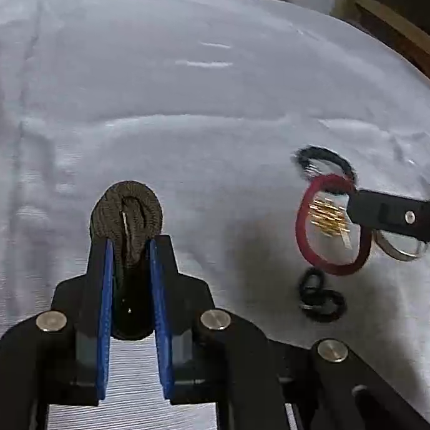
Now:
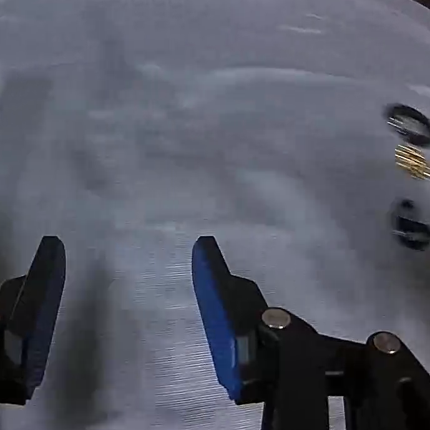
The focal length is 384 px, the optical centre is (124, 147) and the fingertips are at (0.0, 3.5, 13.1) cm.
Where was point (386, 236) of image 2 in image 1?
[285, 310]
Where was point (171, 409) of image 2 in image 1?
out of view
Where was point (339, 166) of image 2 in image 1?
[234, 229]
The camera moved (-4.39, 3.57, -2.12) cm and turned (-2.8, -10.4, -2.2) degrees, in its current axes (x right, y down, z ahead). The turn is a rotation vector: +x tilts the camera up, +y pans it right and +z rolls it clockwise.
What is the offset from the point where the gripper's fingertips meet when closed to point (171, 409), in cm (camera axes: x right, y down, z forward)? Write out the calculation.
Same point in image 1: out of view, so can't triangulate
Estimated depth ≈ 15.5 cm
Right of the camera ≈ 2.3 cm
Down from the camera ≈ 12.8 cm
From the fingertips = (right, down, depth) - fingertips = (2.3, 12.8, 15.5) - (0.0, 3.5, 13.1) = (2.3, 9.3, 2.4) cm
Between the fingers? no
